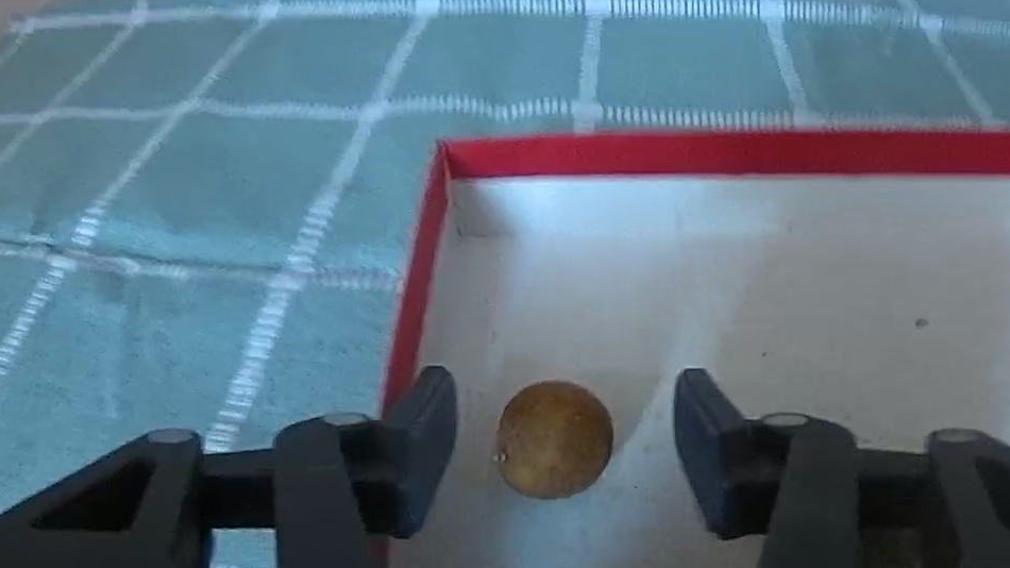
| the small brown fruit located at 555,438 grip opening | 2.6 cm. |
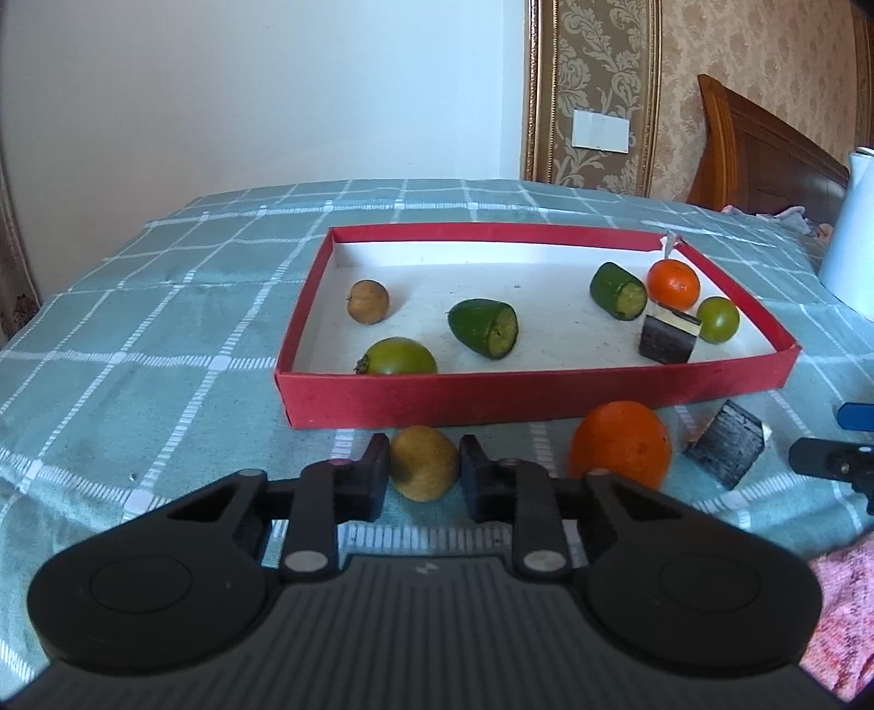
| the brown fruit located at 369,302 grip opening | 2.6 cm. |
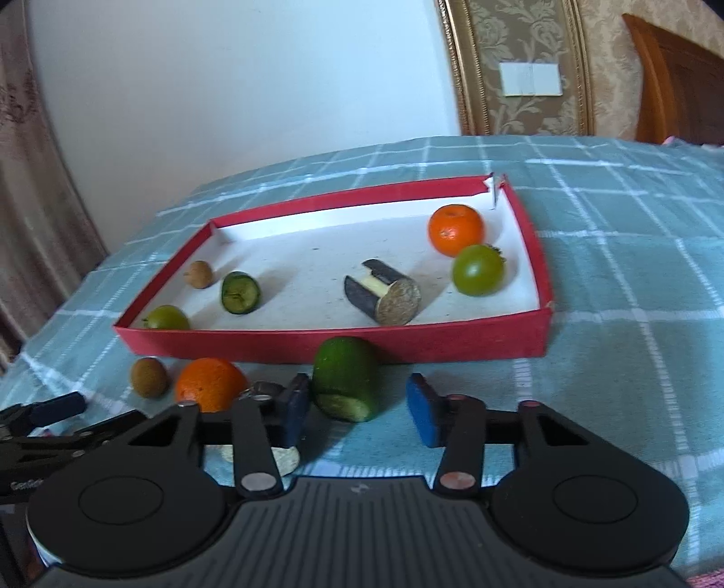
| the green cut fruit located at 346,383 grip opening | 3.2 cm. |
